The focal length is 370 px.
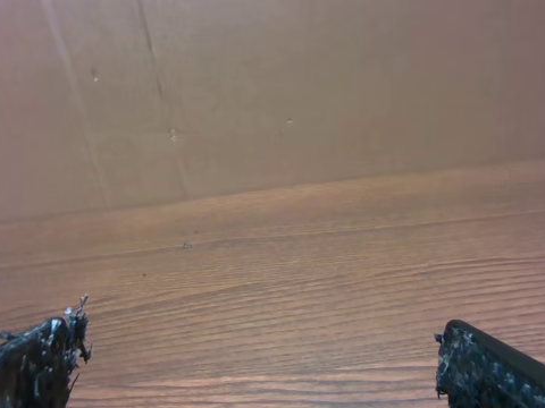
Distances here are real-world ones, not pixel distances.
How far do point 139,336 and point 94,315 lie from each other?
73mm

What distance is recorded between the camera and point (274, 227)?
0.516 meters

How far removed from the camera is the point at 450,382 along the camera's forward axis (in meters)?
0.092

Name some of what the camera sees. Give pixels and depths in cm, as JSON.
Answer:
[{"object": "brown cardboard wall", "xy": [244, 91], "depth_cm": 57.0}]

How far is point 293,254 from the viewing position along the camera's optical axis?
449 millimetres

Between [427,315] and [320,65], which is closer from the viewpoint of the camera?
[427,315]

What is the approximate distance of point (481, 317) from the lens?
12.73 inches

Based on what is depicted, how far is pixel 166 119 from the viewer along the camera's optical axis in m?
0.590

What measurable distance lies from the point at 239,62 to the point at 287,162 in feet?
0.575

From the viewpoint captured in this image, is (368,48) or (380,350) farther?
(368,48)

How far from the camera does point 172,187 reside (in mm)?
639

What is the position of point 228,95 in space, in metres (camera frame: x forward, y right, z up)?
(0.574, -0.069, 0.170)

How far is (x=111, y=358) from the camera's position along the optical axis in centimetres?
33.7

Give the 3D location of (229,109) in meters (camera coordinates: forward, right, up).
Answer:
(0.582, -0.068, 0.151)

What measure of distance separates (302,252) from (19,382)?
1.283 feet

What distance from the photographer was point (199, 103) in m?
0.579

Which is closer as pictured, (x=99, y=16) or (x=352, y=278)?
(x=352, y=278)

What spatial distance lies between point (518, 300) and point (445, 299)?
0.199 feet
